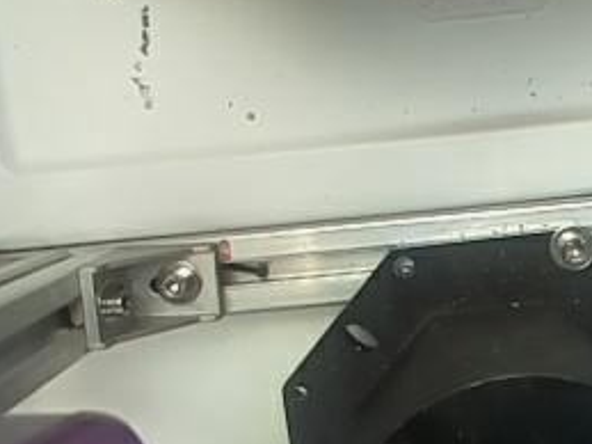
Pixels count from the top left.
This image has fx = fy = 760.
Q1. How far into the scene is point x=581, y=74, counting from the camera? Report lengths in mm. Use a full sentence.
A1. From the viewpoint of this photo, point x=581, y=74 is 236 mm away.

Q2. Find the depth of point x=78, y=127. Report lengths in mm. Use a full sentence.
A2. The distance between the lens and point x=78, y=127 is 270 mm.

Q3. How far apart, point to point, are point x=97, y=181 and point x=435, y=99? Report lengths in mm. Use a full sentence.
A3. The vector from point x=97, y=181 to point x=435, y=99 has a length of 119 mm.

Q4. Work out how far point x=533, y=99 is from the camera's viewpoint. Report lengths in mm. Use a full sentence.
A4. The estimated depth of point x=533, y=99 from the camera is 239 mm.

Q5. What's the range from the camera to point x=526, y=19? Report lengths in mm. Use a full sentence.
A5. Point x=526, y=19 is at a depth of 239 mm.

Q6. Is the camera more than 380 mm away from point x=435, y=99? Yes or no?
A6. no

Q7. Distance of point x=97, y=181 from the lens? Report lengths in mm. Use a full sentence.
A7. From the viewpoint of this photo, point x=97, y=181 is 269 mm away.

